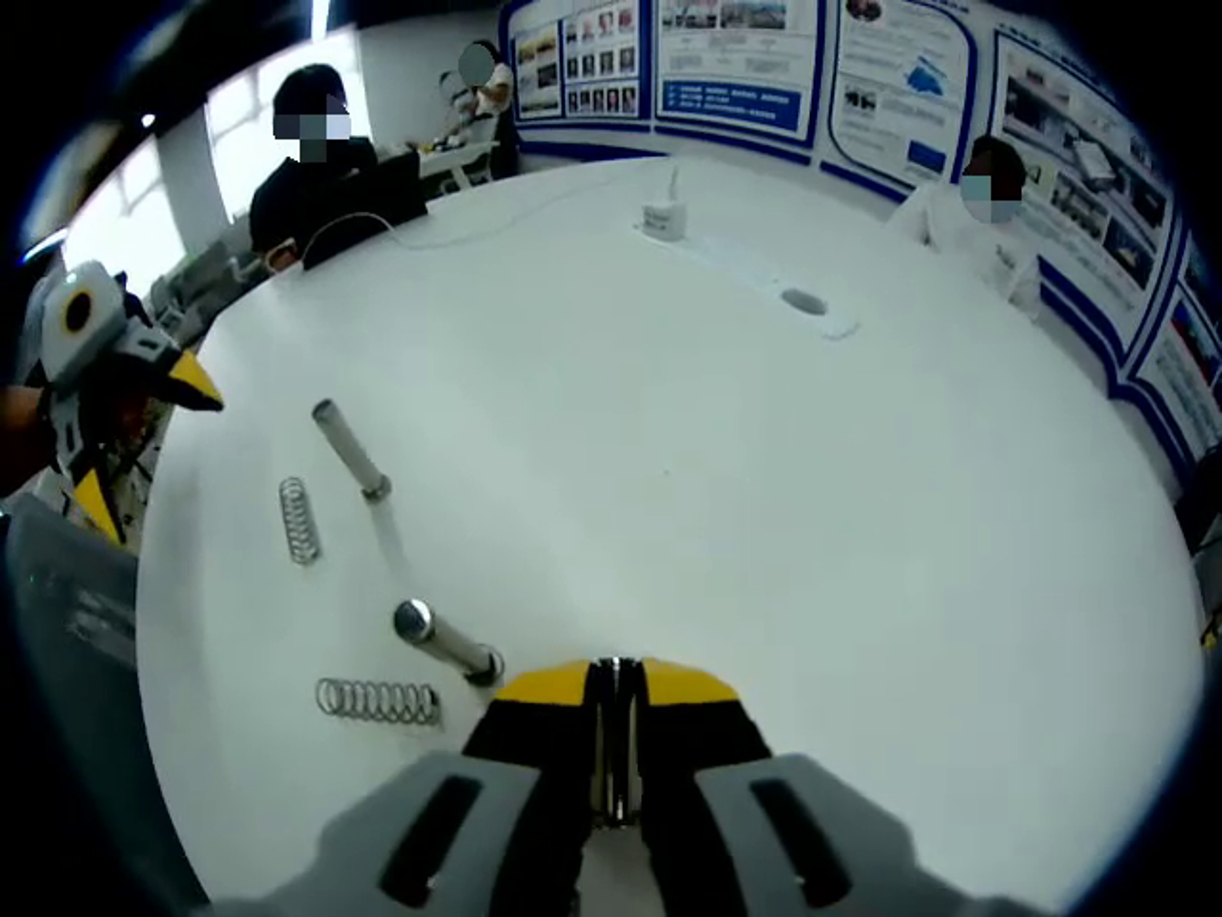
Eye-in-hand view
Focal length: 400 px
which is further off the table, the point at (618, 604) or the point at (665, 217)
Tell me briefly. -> The one that's higher is the point at (665, 217).
